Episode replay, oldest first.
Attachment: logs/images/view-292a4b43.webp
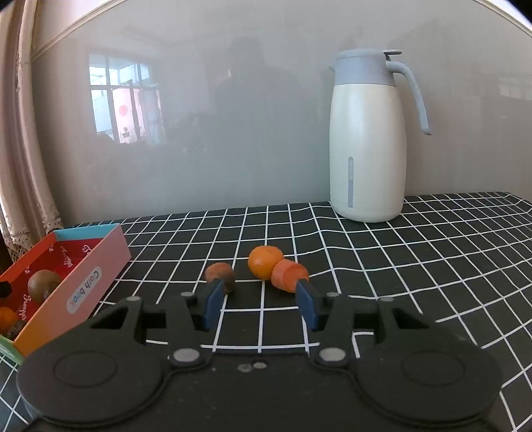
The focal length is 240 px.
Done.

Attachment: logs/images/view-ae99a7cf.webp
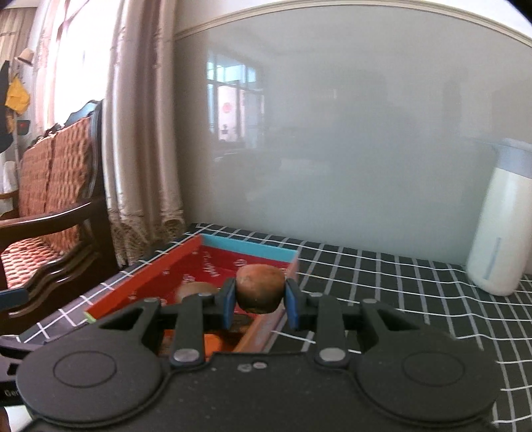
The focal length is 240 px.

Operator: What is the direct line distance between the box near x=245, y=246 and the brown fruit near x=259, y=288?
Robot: Best guess: 25 cm.
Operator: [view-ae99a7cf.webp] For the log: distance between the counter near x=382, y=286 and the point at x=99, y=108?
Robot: About 83 cm apart.
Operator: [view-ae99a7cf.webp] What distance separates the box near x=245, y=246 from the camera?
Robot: Approximately 37 cm.
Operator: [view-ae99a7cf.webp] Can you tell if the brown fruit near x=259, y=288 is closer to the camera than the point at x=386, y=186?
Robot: yes
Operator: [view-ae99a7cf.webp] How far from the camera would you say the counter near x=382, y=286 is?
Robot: That's 34 cm.
